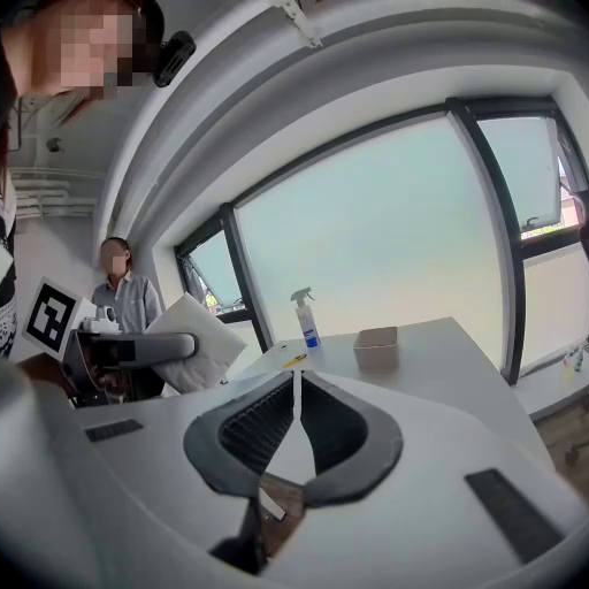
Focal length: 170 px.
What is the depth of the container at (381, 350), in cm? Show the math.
Real size ≈ 11.2 cm
Opposite edges: (354, 350), (397, 348)
Size in the image = √((397 − 354)² + (350 − 348)²) = 43 px
Distance from the camera = focal length × real size ÷ size in the image = 170 × 11.2 ÷ 43 = 44.3 cm
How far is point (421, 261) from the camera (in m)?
0.827
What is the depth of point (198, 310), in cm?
17.6
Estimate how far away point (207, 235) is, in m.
1.412
